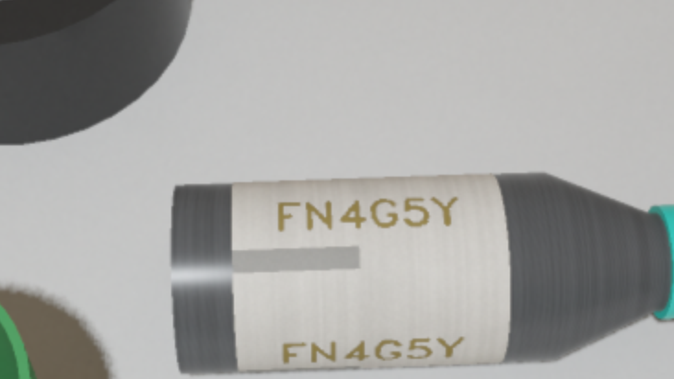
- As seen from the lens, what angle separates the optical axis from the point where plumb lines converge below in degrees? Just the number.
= 32
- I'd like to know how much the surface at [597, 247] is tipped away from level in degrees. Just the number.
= 28
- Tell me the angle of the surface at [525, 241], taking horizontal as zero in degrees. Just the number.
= 14
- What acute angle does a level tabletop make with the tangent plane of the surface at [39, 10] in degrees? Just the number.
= 0
